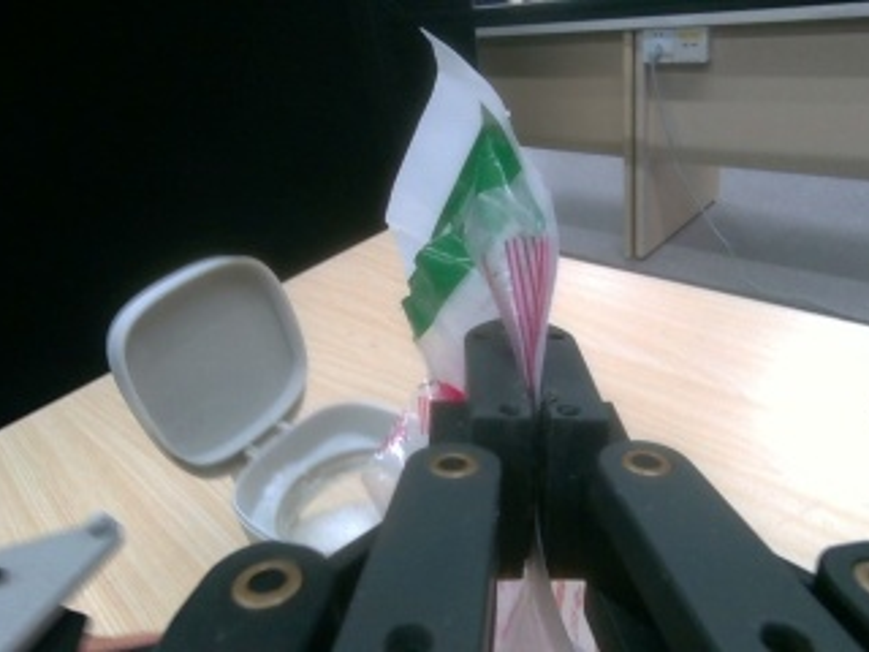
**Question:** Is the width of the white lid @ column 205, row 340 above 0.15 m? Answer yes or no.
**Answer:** No.

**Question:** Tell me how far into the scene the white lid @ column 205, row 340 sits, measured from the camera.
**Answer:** Approximately 23.0 cm.

